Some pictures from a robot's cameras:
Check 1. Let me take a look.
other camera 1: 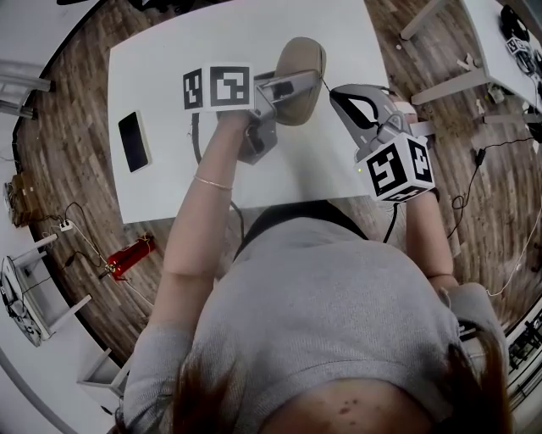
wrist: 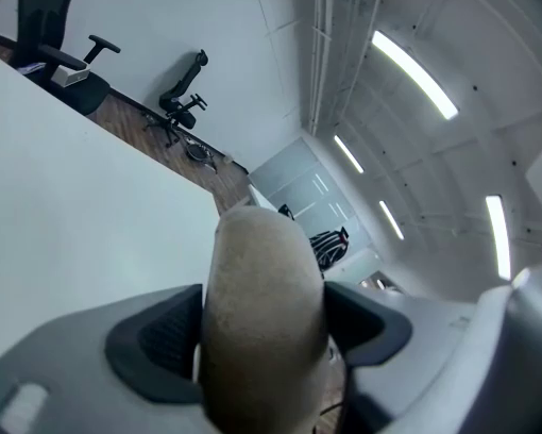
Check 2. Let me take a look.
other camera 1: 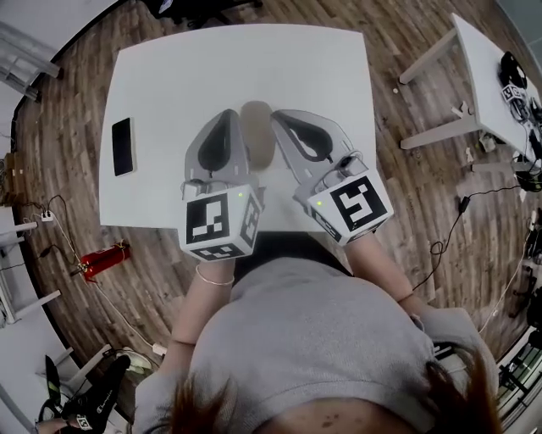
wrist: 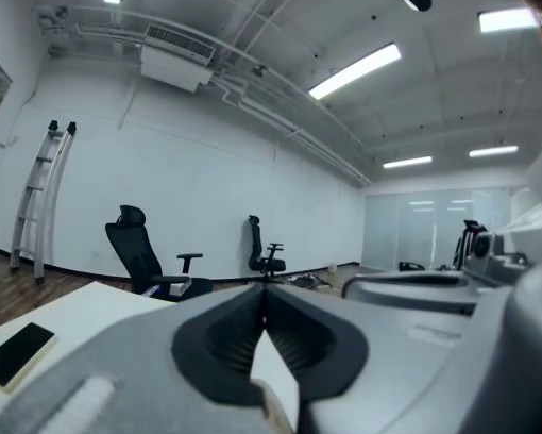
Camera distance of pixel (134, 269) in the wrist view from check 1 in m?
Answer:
0.16
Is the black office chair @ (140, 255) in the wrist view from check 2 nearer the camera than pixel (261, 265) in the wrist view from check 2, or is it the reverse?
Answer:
black office chair @ (140, 255) in the wrist view from check 2
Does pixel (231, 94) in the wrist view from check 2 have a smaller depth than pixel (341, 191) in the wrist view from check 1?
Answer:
Yes
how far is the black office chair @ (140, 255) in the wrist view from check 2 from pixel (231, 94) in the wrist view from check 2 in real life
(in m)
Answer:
2.33
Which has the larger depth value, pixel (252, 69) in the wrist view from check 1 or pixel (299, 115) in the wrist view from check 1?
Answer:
pixel (299, 115) in the wrist view from check 1
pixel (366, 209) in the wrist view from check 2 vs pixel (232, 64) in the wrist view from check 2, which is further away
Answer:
pixel (366, 209) in the wrist view from check 2
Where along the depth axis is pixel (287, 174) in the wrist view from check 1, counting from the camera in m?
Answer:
4.92
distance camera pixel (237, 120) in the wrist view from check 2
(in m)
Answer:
2.34
